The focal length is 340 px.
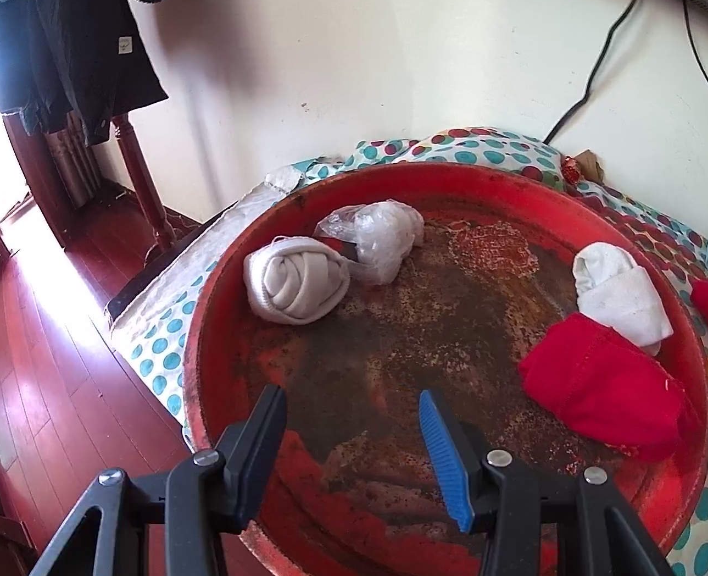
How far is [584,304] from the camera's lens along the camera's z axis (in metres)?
0.189

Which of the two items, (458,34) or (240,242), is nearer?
(240,242)

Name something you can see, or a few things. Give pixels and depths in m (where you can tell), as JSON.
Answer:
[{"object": "clear plastic bag", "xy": [377, 236]}, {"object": "wall", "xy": [358, 60], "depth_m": 0.469}, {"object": "round red tray", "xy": [226, 275], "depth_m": 0.189}, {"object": "grey rolled sock", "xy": [295, 280], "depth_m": 0.176}]

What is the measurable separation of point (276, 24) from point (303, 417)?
67.5 cm

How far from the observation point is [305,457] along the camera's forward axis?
14.6cm

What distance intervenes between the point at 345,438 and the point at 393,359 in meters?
0.053

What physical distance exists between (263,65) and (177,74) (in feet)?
1.279

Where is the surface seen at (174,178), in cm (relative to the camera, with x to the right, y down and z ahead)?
(-68.7, -42.8, 111.7)

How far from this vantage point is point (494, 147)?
1.132 feet

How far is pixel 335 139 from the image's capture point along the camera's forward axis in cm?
60.9

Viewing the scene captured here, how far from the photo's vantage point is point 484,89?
1.287 feet

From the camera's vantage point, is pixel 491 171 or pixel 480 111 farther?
pixel 480 111

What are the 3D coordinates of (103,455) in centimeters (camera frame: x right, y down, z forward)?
(-68.9, 45.1, 64.7)

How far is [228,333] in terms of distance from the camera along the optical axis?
0.183m

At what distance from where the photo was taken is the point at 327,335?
0.199m

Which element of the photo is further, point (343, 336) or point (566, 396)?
point (343, 336)

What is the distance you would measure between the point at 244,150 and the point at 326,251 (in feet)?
2.393

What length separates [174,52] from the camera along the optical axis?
679 mm
